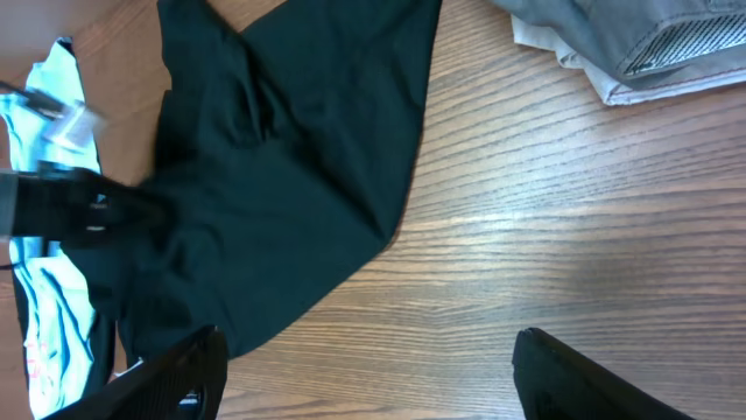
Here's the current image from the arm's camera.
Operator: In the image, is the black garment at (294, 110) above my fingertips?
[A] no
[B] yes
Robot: [B]
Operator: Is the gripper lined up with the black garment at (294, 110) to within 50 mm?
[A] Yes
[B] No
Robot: [B]
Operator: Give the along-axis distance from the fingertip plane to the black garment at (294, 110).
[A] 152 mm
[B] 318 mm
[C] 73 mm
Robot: [B]
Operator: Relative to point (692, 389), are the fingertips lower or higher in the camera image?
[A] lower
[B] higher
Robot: [B]
